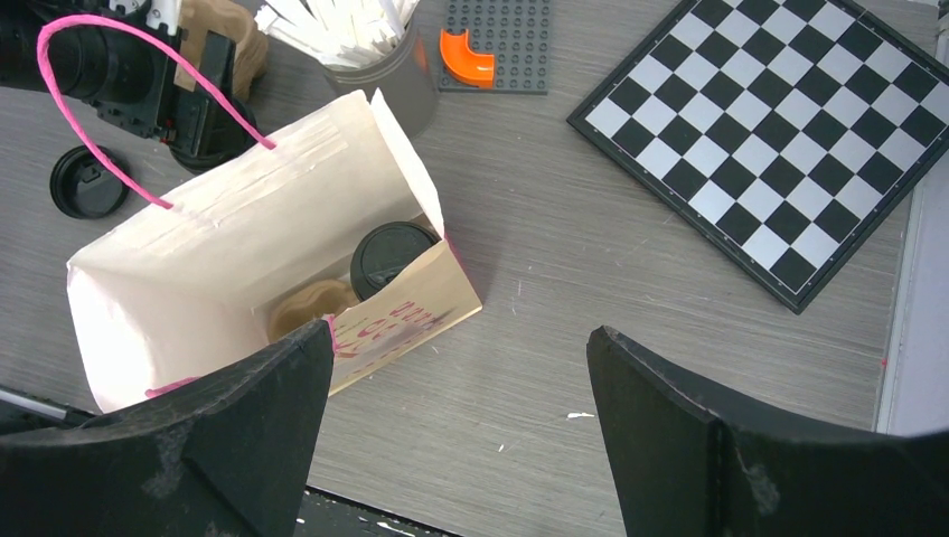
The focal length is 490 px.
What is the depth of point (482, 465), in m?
0.51
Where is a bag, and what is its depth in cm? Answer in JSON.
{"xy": [179, 282], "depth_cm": 37.0}
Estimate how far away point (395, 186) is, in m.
0.42
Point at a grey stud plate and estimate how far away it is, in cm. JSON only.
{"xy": [505, 25], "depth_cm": 57.5}
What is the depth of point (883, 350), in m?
0.49
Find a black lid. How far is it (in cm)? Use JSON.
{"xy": [87, 189], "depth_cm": 58.5}
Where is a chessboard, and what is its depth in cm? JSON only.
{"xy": [769, 112], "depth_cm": 52.1}
